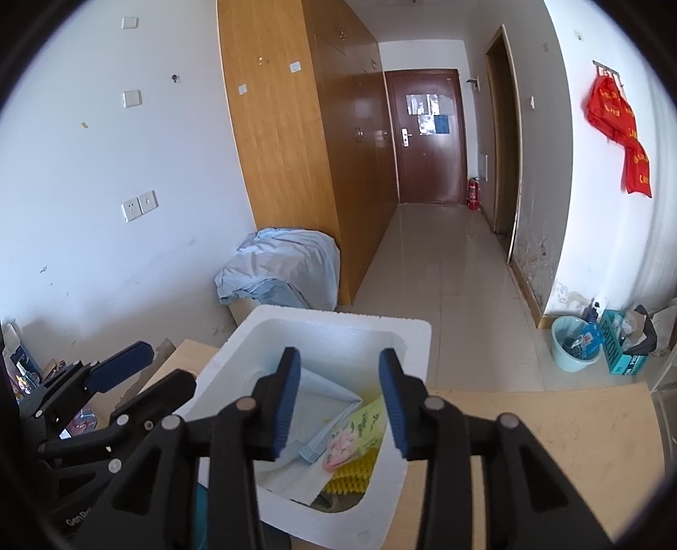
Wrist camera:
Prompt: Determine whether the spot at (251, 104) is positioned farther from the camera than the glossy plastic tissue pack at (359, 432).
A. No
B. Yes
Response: B

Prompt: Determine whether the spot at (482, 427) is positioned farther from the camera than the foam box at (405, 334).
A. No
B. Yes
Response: A

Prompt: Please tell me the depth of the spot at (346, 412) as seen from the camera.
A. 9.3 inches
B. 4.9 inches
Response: A

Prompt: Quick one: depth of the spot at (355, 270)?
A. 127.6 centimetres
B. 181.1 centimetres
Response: B

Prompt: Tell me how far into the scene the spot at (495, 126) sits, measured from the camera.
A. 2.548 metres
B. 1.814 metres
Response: B

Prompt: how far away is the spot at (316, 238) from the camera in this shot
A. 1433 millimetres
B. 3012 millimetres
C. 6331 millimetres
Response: A

